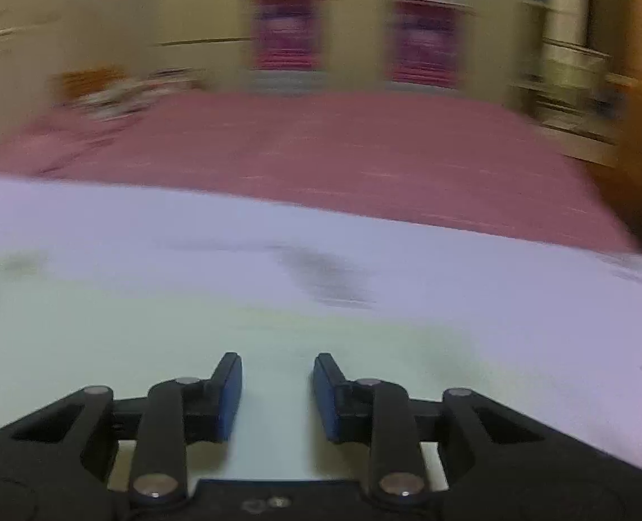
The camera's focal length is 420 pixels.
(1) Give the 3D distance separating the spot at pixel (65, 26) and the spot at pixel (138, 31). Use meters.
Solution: 0.681 meters
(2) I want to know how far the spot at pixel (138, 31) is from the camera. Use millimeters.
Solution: 1978 millimeters
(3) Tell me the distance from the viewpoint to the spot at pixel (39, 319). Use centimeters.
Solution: 15.9 centimeters
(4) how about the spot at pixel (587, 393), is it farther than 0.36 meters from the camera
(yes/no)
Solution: no
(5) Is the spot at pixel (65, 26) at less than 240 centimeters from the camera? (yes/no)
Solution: yes
